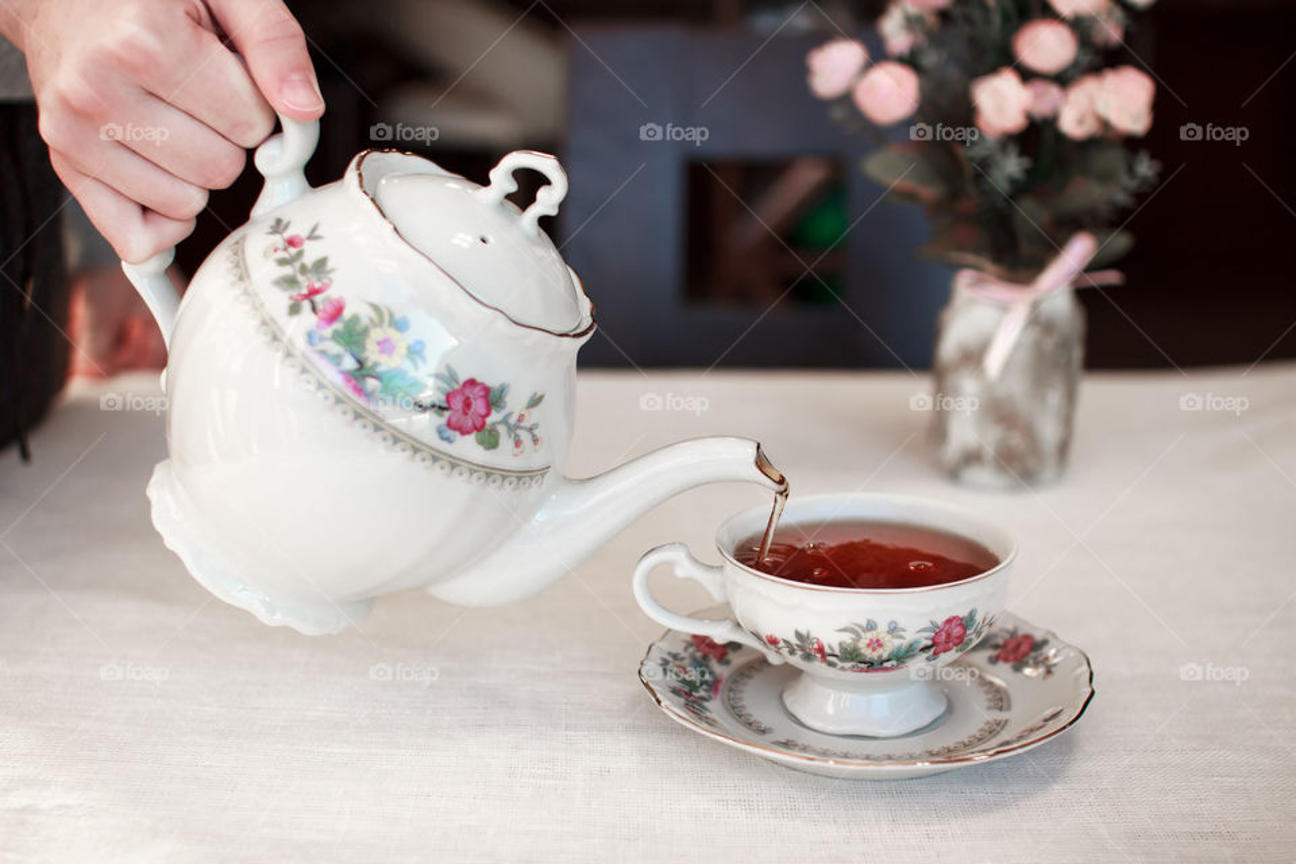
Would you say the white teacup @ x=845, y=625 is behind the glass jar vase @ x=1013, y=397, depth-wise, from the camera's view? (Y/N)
N
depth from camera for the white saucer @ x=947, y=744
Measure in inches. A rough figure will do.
24 in
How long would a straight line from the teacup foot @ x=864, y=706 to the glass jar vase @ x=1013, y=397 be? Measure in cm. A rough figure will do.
33 cm
